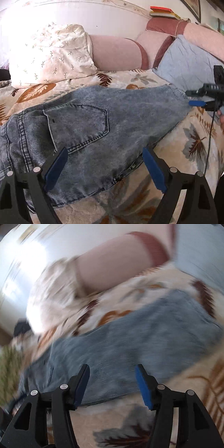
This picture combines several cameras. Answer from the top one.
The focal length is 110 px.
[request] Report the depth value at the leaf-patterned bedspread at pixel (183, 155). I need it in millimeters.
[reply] 183
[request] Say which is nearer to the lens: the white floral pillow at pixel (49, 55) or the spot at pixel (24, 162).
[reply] spot at pixel (24, 162)
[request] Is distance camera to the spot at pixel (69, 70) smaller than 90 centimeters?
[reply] yes
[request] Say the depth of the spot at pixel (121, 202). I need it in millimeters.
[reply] 108
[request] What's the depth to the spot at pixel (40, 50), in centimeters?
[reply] 28.1
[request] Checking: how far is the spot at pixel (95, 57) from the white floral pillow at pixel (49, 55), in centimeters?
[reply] 24.0
